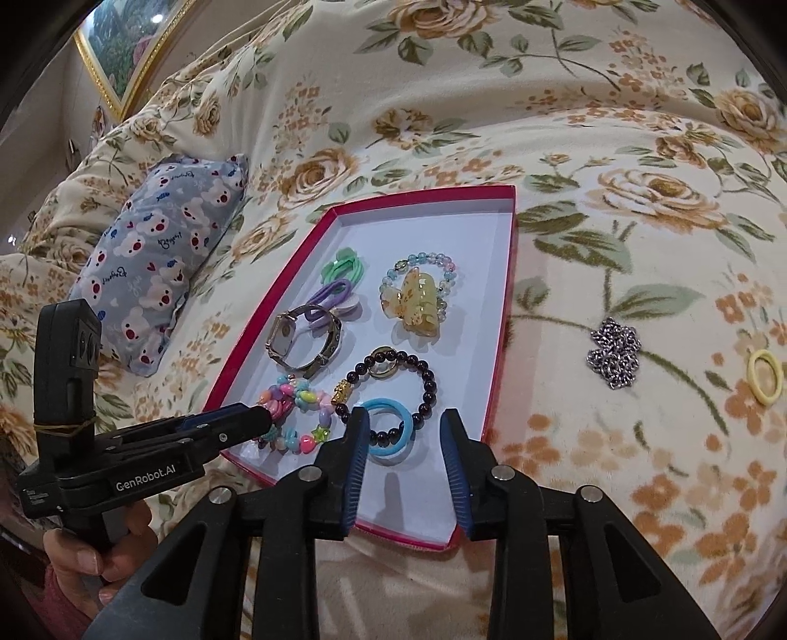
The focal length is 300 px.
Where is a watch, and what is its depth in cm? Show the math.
Position in the image: (283, 332)
Edges: (282, 366), (324, 308)
Size in the image = √((324 - 282)² + (366 - 308)²) = 72 px
Real size ≈ 6.1 cm
Distance = focal length · real size / size in the image = 300 · 6.1 / 72 = 25.4 cm
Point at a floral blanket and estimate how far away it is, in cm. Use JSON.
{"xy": [397, 98], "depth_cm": 39.3}
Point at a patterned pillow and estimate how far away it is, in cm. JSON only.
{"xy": [140, 285], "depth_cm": 41.4}
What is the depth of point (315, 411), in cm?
20.6
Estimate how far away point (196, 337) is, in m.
0.402
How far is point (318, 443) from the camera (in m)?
0.189
